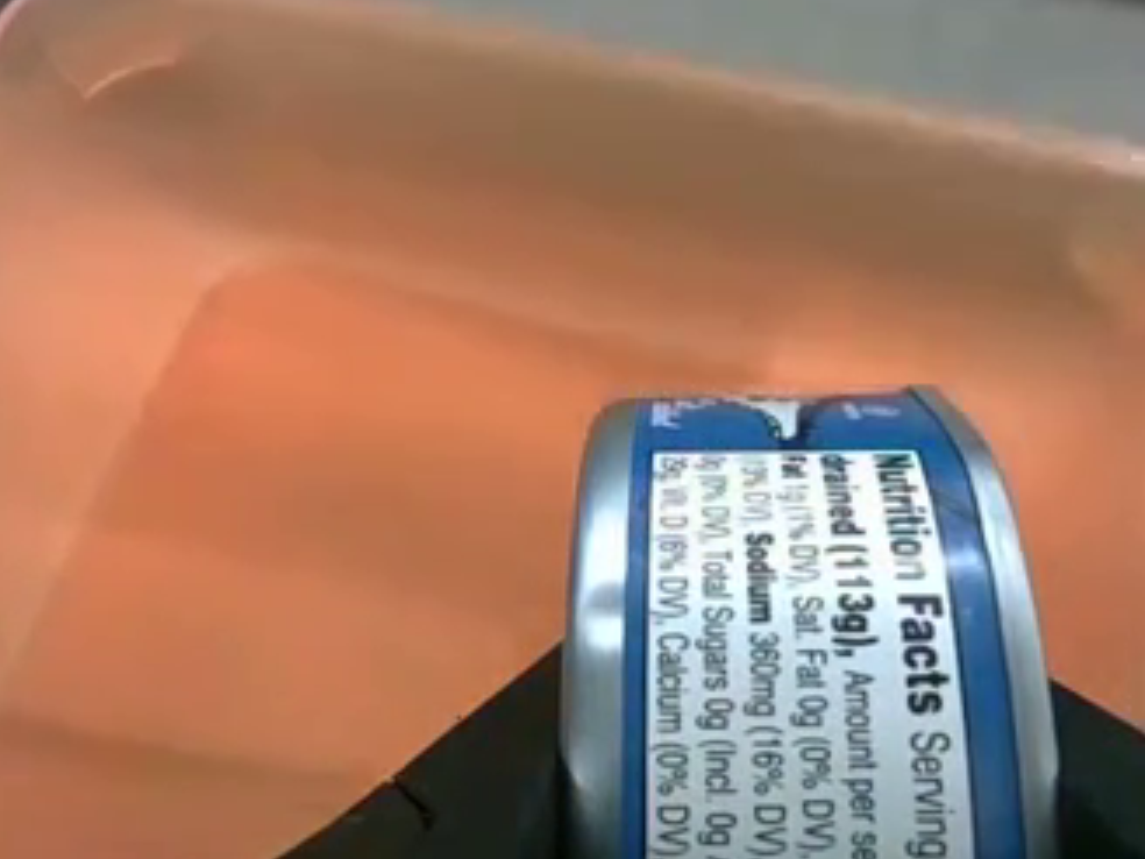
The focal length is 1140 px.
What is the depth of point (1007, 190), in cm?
18.0
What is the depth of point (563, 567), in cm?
21.0
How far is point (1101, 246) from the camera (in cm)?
17.4
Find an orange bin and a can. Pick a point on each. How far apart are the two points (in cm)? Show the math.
Orange bin: pixel (99, 563), depth ≈ 20.8 cm
Can: pixel (804, 696), depth ≈ 7.9 cm
Difference in the image plane ≈ 11.5 cm
Depth difference = 20.8 − 7.9 = 12.9 cm
Distance = √(difference in the image plane² + depth difference²) = √(11.5² + 12.9²) = 17.3 cm
